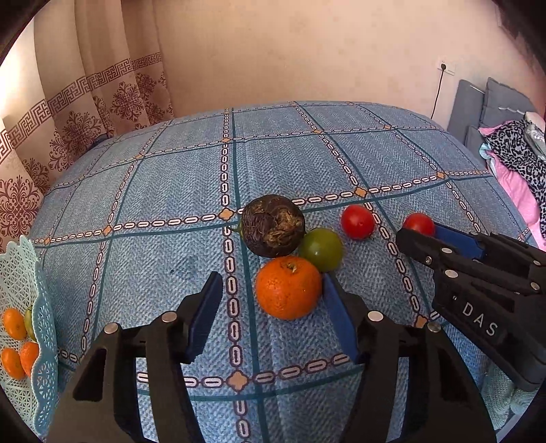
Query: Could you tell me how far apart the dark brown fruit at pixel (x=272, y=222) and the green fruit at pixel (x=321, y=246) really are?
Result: 35 mm
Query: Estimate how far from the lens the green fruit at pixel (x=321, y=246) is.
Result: 127 mm
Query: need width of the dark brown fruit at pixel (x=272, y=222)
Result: 38 mm
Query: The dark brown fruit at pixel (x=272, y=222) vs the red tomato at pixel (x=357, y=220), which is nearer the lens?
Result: The dark brown fruit
